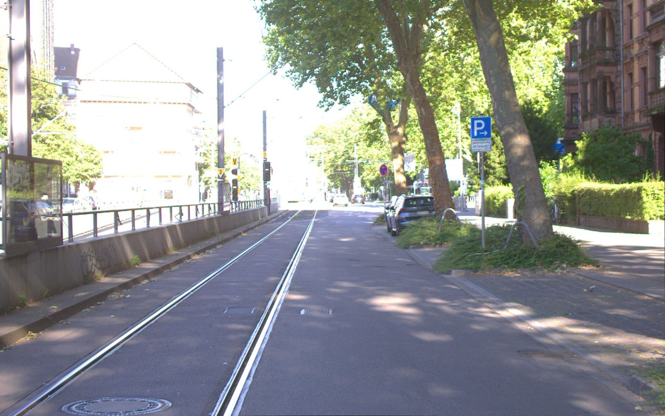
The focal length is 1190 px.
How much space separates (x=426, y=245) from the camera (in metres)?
33.2

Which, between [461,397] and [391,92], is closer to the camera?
[461,397]

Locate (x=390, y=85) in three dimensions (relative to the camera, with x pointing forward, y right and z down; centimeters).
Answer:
(6138, 313, -610)

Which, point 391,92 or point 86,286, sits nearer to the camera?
point 86,286

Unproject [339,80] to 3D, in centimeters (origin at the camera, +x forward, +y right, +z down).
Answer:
(6367, 52, -658)

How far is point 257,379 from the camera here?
9.77m

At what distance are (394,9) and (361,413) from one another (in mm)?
32266

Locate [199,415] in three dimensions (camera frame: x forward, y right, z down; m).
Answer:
(8.19, -0.90, 1.45)

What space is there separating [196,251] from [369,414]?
1964cm

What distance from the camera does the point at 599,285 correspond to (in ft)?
61.1

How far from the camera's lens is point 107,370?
1026 centimetres

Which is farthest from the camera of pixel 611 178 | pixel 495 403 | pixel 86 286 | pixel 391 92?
pixel 391 92

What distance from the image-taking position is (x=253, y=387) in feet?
30.3

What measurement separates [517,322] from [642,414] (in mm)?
5902

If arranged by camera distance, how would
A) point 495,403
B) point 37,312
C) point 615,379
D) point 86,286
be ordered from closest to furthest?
1. point 495,403
2. point 615,379
3. point 37,312
4. point 86,286

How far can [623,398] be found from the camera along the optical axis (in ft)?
29.5

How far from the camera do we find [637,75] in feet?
203

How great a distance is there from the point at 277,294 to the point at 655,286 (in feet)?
18.3

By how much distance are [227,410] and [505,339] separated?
16.5ft

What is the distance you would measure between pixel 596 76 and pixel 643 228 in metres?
29.6

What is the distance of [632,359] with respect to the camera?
11.0 m

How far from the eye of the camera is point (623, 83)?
64327 millimetres

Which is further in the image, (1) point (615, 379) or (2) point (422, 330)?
(2) point (422, 330)
